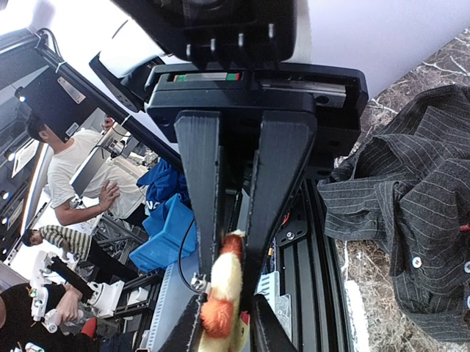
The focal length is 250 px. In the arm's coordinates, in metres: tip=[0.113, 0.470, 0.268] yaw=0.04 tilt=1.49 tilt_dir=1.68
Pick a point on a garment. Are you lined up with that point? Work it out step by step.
Garment: at (399, 194)
Spot straight below the gripper: (229, 303)
Offset right in the picture ≈ 0.105 m
Offset up in the picture ≈ 0.131 m
Picture right, in the arm's axes = (cos(yaw), sin(yaw)) = (cos(0.04), sin(0.04)) = (0.999, 0.040)
Picture up, in the arm's axes = (-sin(yaw), cos(yaw)) = (-0.040, 0.999)
Move = offset right · picture right + offset up · picture up = 0.105 · (0.999, 0.040) + 0.131 · (-0.040, 0.999) = (0.100, 0.135) m
New position = tip + move = (0.113, 0.470) + (0.100, 0.135) = (0.213, 0.605) m
Distance to move = √(0.100² + 0.135²) = 0.168 m
Lined up (within 0.02 m)? 0.168 ≥ 0.02, so no
